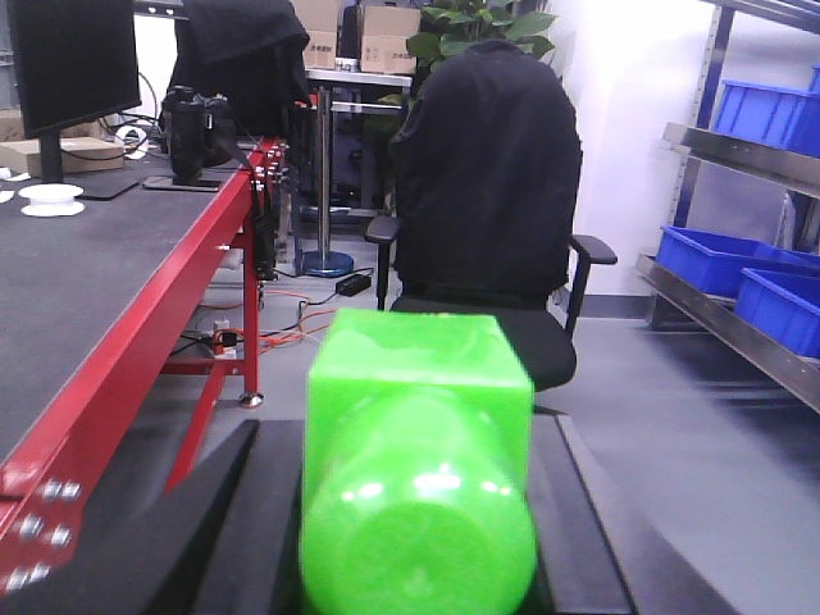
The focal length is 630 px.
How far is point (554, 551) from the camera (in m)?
0.08
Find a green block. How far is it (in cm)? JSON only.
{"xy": [415, 474], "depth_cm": 7.6}
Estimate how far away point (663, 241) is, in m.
2.79
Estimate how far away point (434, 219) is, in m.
1.99
